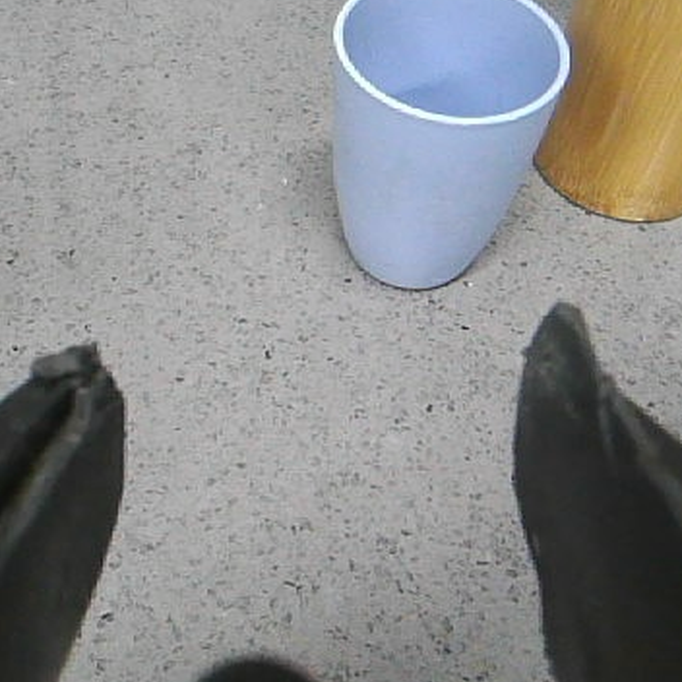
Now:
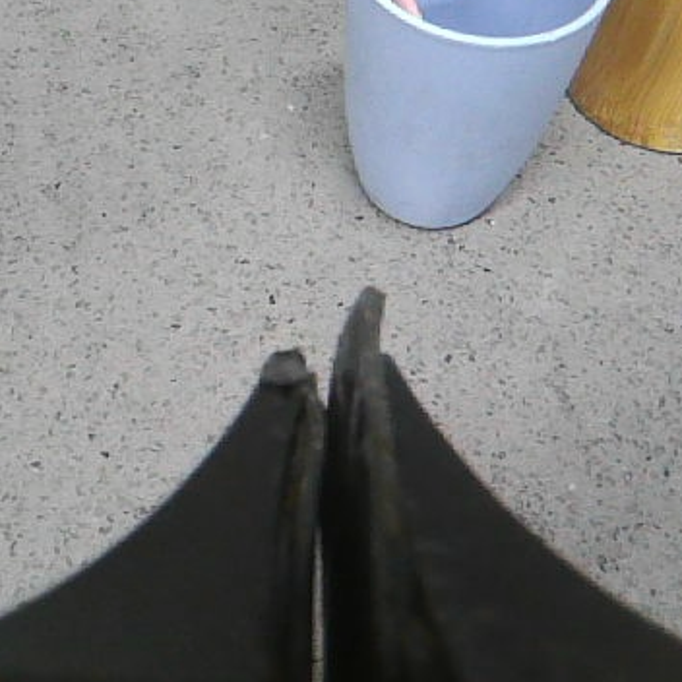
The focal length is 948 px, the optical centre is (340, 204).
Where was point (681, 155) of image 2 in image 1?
[641, 224]
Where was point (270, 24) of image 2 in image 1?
[266, 105]
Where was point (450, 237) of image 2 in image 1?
[431, 297]
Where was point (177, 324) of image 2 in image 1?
[180, 377]
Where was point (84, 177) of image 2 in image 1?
[96, 244]
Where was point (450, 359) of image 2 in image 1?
[431, 409]
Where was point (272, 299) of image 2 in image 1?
[268, 354]
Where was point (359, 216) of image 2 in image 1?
[347, 278]
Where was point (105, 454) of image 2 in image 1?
hidden
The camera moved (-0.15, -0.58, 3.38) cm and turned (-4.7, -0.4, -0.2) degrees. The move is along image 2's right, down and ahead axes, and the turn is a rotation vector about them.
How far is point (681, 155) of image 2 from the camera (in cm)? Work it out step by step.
In image 1: (641, 224)
Lens distortion: small
Corrected for the turn = (641, 224) rotated by (4.7, 0.4, 0.2) degrees = (649, 147)
Shift in x = 649 − 681 = -32 px
Pixels from centre = 649 − 340 = 309 px
Depth = (focal length × move right − pixels from centre × move ahead) ÷ shift = (948 × (-0.15) − 309 × 3.38) ÷ (-32) = (-142.2 − 1044.42) ÷ (-32) = -1186.62 ÷ (-32) = 37.1 cm
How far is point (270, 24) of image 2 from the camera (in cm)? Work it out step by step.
In image 1: (266, 105)
Lens distortion: small
Corrected for the turn = (266, 105) rotated by (4.7, 0.4, 0.2) degrees = (272, 25)
Shift in x = 272 − 270 = 2 px, too small to triangulate
Estimated depth ≈ 40.6 cm
